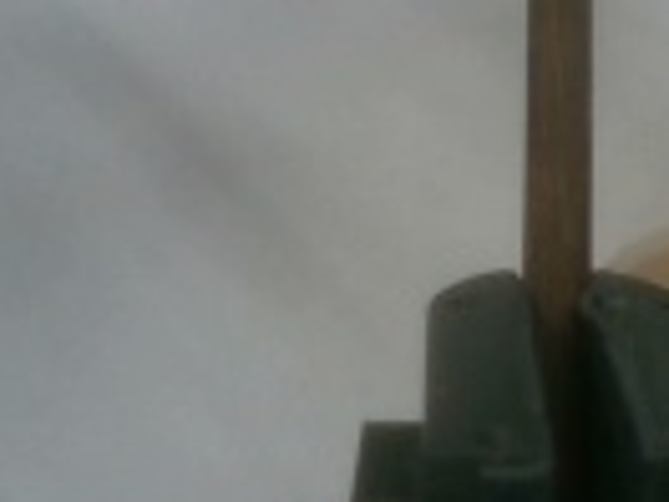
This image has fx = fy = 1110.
Input: Give me the range from the camera to the surface at (316, 387). (in centimetres) Round it. Write numbers in words.
Output: Twenty centimetres
Input: Distance of the surface at (139, 372) from the lens? (in centimetres) Round it. Write numbers in words.
Output: Twenty-one centimetres
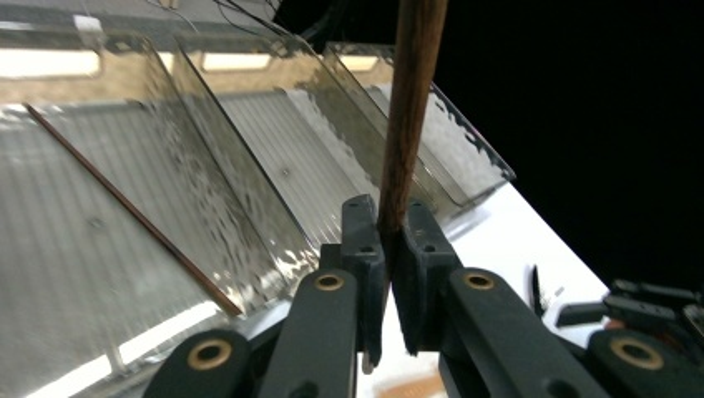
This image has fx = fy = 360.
Input: Give me the range from the camera to the surface at (326, 320). (in centimetres) Round it. Write numbers in words.
Output: Six centimetres
Input: Distance of the long dark wooden chopstick @ (410, 106) from the lens? (in centimetres) Round it. Write numbers in words.
Output: Seven centimetres
